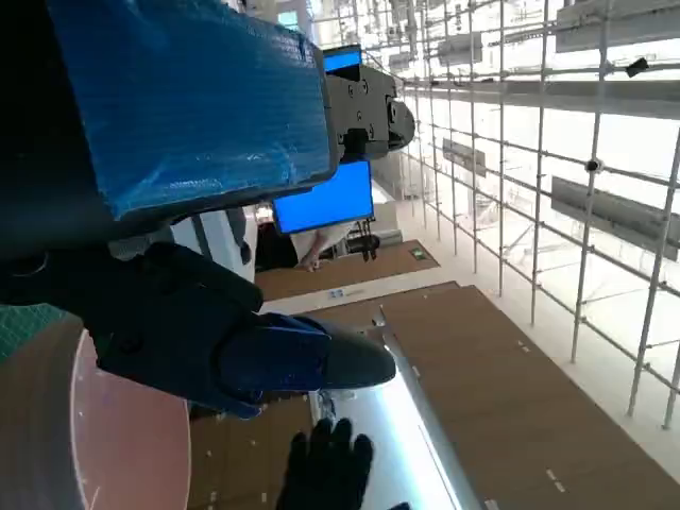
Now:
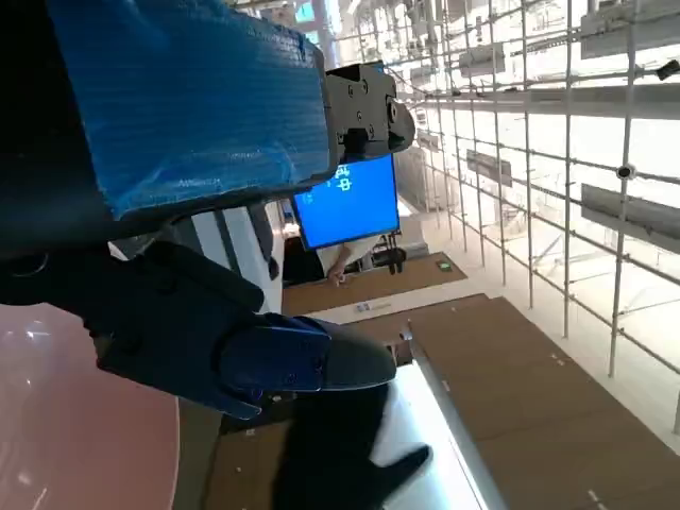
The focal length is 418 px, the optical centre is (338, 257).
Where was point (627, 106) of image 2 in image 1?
[597, 101]
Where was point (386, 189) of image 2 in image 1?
[361, 176]
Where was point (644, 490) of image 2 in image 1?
[597, 468]
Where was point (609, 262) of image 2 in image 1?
[575, 253]
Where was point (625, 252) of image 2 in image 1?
[590, 243]
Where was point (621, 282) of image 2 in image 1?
[585, 272]
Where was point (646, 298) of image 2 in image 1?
[608, 288]
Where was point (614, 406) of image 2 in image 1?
[574, 391]
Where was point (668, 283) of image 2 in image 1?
[629, 274]
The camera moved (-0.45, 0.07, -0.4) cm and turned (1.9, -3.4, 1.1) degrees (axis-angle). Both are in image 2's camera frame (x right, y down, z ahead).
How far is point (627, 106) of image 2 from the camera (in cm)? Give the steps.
In image 1: (597, 101)
Lens distortion: small
Corrected for the turn = (597, 101) rotated by (-1.9, 3.4, -1.1) degrees = (626, 106)
Shift in x = 626 - 627 = -1 px, too small to triangulate
Depth by eye ~ 263.9 cm
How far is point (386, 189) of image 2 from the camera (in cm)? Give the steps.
In image 1: (361, 176)
Lens distortion: small
Corrected for the turn = (361, 176) rotated by (-1.9, 3.4, -1.1) degrees = (384, 189)
Shift in x = 384 - 386 = -2 px, too small to triangulate
Depth by eye ~ 146.6 cm
